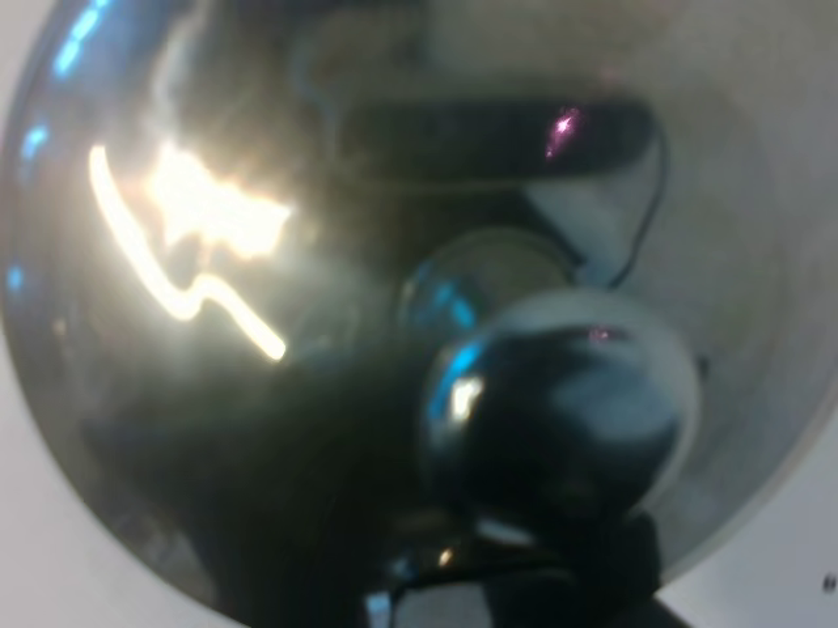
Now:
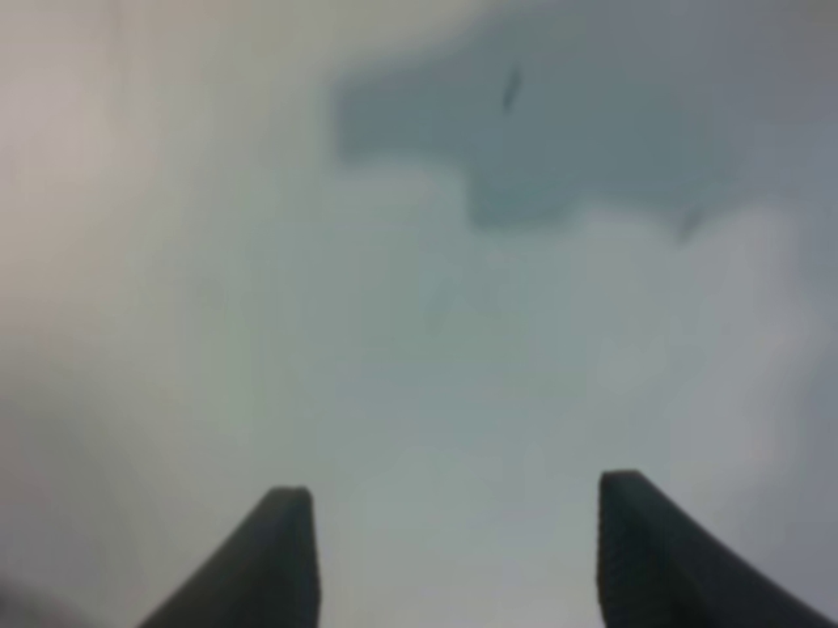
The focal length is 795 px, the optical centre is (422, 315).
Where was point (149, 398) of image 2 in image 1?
out of view
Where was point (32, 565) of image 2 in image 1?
out of view
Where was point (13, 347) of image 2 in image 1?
out of view
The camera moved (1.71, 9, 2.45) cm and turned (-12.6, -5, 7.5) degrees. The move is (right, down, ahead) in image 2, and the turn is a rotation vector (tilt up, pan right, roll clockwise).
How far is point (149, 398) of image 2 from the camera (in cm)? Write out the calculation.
In image 1: out of view, so can't triangulate
Estimated depth ≈ 26.5 cm
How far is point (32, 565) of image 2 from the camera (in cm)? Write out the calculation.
In image 1: out of view, so can't triangulate
Estimated depth ≈ 29.1 cm
